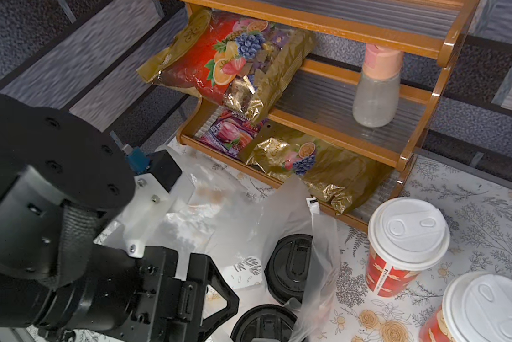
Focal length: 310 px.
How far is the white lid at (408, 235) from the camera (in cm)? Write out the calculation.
True span ~ 8.3 cm
Endpoints: (408, 197), (408, 269)
Apparent span = 269 - 197 = 72 px
Distance = focal length * true span / apparent span = 310 * 8.3 / 72 = 35.7 cm
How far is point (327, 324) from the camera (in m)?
0.50
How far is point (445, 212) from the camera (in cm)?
55.4
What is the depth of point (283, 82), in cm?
53.2
